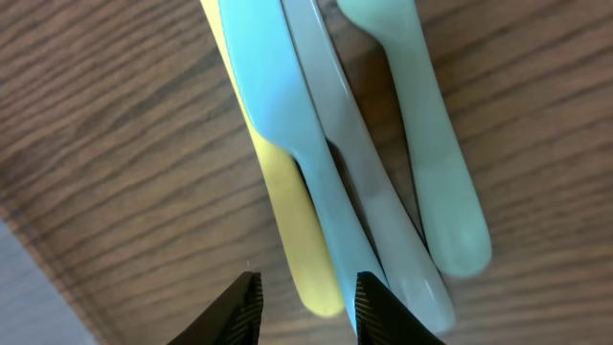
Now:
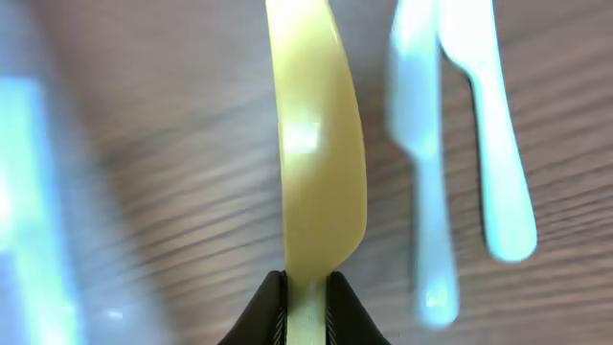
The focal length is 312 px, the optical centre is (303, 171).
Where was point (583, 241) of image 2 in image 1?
[586, 240]
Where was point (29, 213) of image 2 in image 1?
out of view
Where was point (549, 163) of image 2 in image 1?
[534, 144]
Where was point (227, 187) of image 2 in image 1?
[139, 199]
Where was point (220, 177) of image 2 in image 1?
[129, 188]
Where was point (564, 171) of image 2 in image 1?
[556, 152]
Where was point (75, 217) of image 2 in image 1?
out of view
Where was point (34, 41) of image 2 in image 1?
out of view
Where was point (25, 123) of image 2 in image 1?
out of view
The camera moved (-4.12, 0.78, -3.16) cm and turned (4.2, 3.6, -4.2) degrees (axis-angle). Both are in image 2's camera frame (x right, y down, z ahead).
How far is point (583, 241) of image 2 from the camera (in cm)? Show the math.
Match in image 1: (586, 240)
Lens distortion: small
Corrected for the turn = (586, 240) rotated by (-4.2, -3.6, 4.2) degrees = (551, 279)
Shift in y = 279 − 241 = 38 px
Pixels from centre = 279 − 171 = 108 px
Depth = (focal length × move down − pixels from centre × move ahead) / shift = (312 × 0.78 − 108 × (-3.16)) / 38 = (243.36 − (-341.28)) / 38 = 584.64 / 38 = 15.4 cm
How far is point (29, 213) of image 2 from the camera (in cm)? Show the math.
Match in image 1: out of view, so can't triangulate
Depth by eye ≈ 17.2 cm
